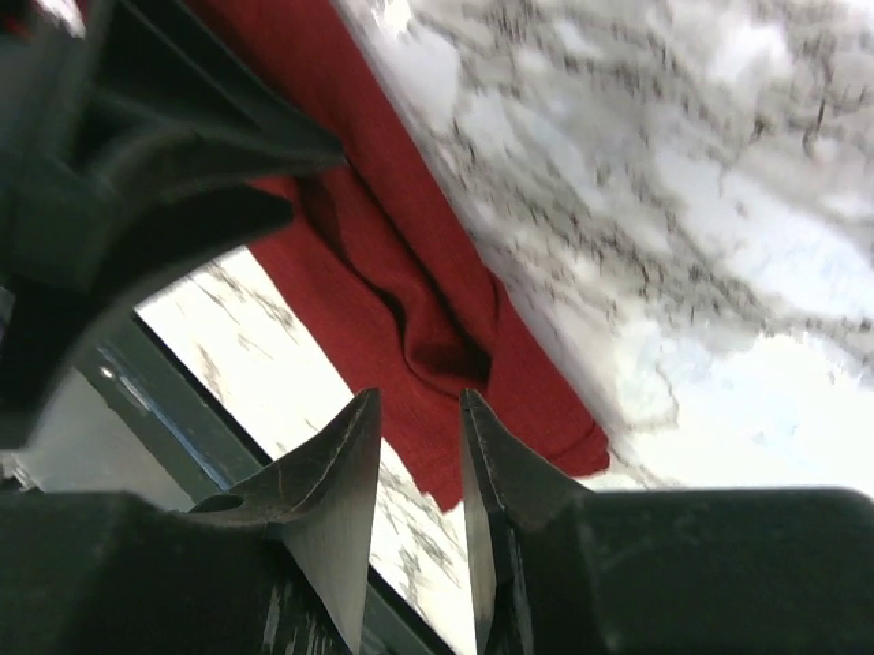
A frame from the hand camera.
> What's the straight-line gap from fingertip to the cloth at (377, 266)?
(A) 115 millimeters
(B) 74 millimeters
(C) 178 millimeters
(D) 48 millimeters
B
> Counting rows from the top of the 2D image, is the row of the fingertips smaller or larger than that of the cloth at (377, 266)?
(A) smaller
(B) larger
B
